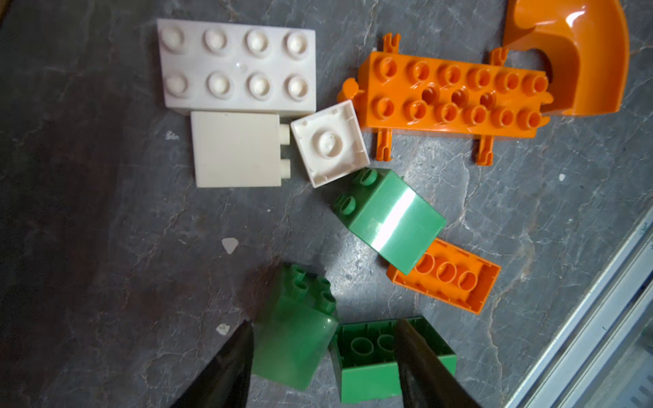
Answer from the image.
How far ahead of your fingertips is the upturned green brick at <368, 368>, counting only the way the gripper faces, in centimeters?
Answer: Estimated 0.6 cm.
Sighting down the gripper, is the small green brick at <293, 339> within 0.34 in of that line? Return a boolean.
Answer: false
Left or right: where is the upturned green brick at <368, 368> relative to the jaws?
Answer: Right, that's it.
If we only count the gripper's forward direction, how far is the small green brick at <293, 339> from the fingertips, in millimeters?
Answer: Around 6 mm forward.
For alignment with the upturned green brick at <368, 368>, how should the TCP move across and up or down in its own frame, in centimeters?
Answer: Go 2.2 cm right and 3.5 cm down.
